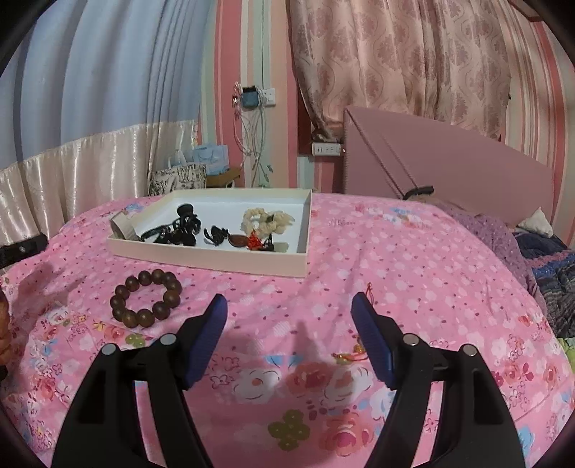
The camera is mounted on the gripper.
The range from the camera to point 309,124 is 100.9 cm.
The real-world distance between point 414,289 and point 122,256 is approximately 42.7 cm.
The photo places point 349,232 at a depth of 34.0 cm.
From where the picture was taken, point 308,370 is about 15.1 cm away.
